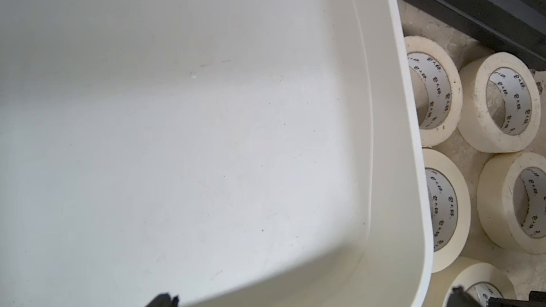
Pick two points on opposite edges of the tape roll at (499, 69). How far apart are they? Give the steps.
Real span ≈ 11.9 cm
Edges: (498, 152), (502, 52)
Span in the image = sqrt((502 - 498)^2 + (152 - 52)^2) = 100 px
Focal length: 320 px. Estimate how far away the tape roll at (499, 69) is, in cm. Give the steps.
Distance from the camera = focal length * real span / span in the image = 320 * 11.9 / 100 = 38.1 cm
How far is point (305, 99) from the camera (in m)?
0.329
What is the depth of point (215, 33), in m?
0.302
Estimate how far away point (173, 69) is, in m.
0.285
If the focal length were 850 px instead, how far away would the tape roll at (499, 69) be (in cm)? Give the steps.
Distance from the camera = focal length * real span / span in the image = 850 * 11.9 / 100 = 101.2 cm
